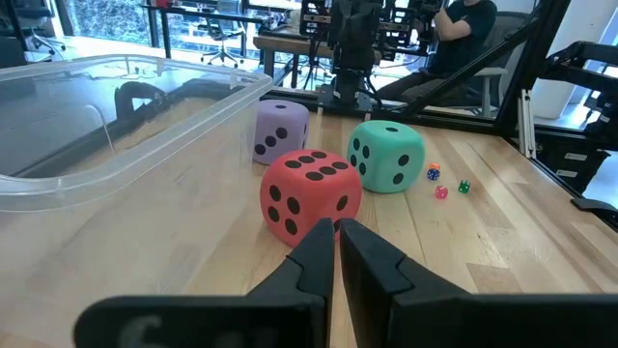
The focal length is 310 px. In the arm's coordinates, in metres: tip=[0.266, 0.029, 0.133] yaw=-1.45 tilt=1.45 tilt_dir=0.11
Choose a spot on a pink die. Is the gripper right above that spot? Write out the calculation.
Pink die: pixel (440, 192)
Spot straight below the gripper: below the picture
Error right in the picture ≈ 0.185 m
Error up in the picture ≈ 0.294 m
Picture right, in the arm's axes = (cos(yaw), sin(yaw)) = (cos(-1.45), sin(-1.45)) = (0.121, -0.993)
Picture up, in the arm's axes = (-sin(yaw), cos(yaw)) = (0.993, 0.121)
Move = error right · picture right + error up · picture up = 0.185 · (0.121, -0.993) + 0.294 · (0.993, 0.121) = (0.314, -0.148) m
New position = tip + move = (0.266, 0.029) + (0.314, -0.148) = (0.580, -0.119) m
Length of the move = √(0.314² + (-0.148)²) = 0.347 m
Lined up (within 0.02 m)? 0.347 ≥ 0.02, so no
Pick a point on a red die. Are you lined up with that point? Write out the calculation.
Red die: pixel (312, 188)
Spot straight below the gripper: below the picture
Error right in the picture ≈ -0.003 m
Error up in the picture ≈ 0.159 m
Picture right, in the arm's axes = (cos(yaw), sin(yaw)) = (cos(-1.45), sin(-1.45)) = (0.121, -0.993)
Picture up, in the arm's axes = (-sin(yaw), cos(yaw)) = (0.993, 0.121)
Move = error right · picture right + error up · picture up = -0.003 · (0.121, -0.993) + 0.159 · (0.993, 0.121) = (0.158, 0.022) m
New position = tip + move = (0.266, 0.029) + (0.158, 0.022) = (0.424, 0.051) m
Length of the move = √(0.158² + 0.022²) = 0.160 m
Lined up (within 0.02 m)? 0.160 ≥ 0.02, so no
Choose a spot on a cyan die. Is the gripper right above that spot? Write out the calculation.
Cyan die: pixel (384, 146)
Spot straight below the gripper: below the picture
Error right in the picture ≈ 0.090 m
Error up in the picture ≈ 0.284 m
Picture right, in the arm's axes = (cos(yaw), sin(yaw)) = (cos(-1.45), sin(-1.45)) = (0.121, -0.993)
Picture up, in the arm's axes = (-sin(yaw), cos(yaw)) = (0.993, 0.121)
Move = error right · picture right + error up · picture up = 0.090 · (0.121, -0.993) + 0.284 · (0.993, 0.121) = (0.293, -0.055) m
New position = tip + move = (0.266, 0.029) + (0.293, -0.055) = (0.559, -0.026) m
Length of the move = √(0.293² + (-0.055)²) = 0.298 m
Lined up (within 0.02 m)? 0.298 ≥ 0.02, so no
